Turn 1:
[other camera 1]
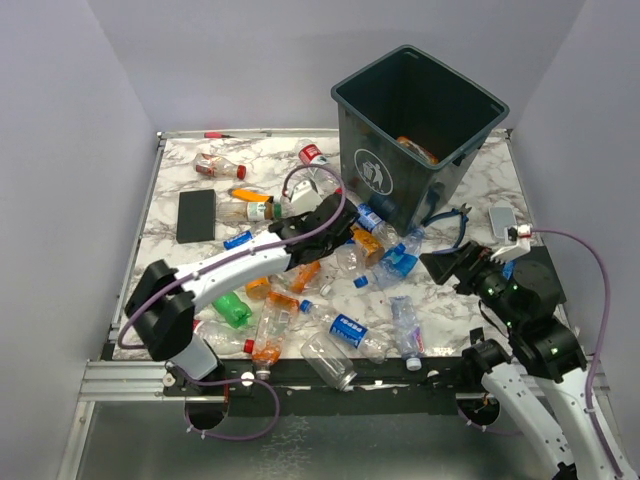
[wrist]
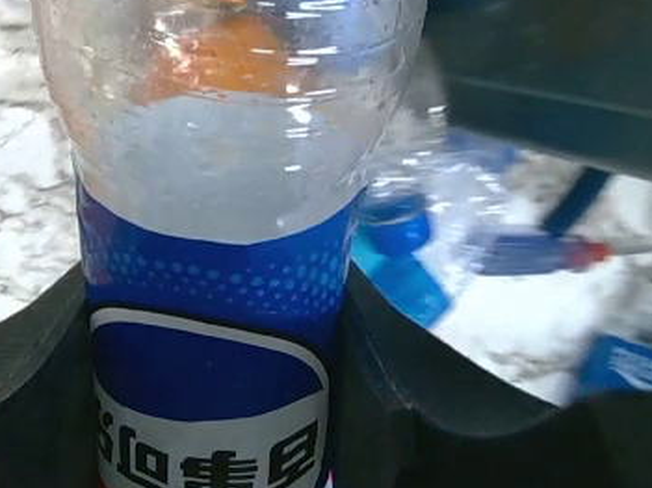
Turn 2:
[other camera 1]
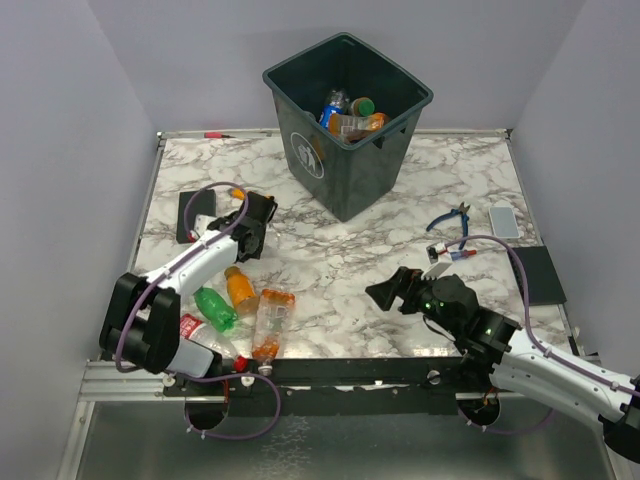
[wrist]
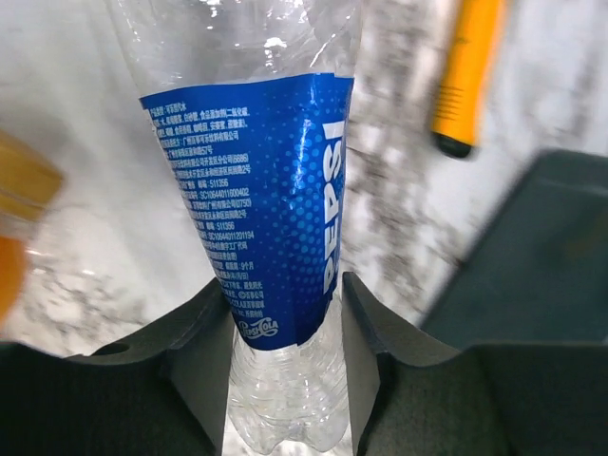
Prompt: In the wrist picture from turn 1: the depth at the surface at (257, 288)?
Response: Approx. 9.3 cm

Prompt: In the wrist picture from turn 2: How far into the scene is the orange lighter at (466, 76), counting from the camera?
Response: Approx. 22.5 cm

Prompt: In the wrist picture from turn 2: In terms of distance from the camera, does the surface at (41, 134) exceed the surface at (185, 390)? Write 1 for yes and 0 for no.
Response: 1

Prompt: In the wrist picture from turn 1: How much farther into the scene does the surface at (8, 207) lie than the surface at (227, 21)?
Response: Approx. 17.7 cm

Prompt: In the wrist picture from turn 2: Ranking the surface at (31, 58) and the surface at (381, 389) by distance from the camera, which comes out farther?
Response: The surface at (31, 58)

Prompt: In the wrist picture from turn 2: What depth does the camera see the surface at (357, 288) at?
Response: Approx. 12.1 cm

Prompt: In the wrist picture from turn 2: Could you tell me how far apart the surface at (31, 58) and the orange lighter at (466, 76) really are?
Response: Approx. 22.0 cm

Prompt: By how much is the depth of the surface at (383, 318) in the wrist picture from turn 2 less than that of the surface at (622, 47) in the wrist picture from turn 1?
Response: 13.8 cm

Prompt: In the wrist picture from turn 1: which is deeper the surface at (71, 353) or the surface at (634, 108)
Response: The surface at (634, 108)

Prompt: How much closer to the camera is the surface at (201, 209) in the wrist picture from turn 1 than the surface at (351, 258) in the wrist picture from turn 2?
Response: 18.1 cm

